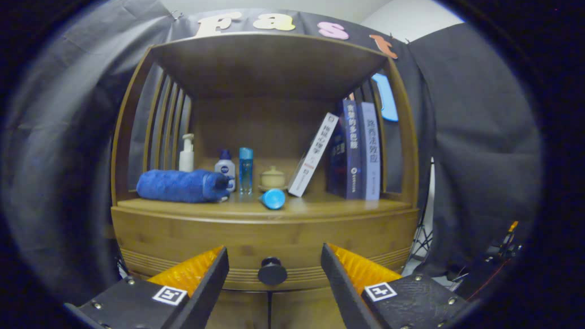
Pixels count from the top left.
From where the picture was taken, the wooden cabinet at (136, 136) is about 0.532 m away.
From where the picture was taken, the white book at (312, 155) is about 0.455 m away.
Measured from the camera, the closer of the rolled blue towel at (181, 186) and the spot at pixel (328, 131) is the rolled blue towel at (181, 186).
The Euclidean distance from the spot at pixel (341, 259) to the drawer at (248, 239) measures 0.152 m.
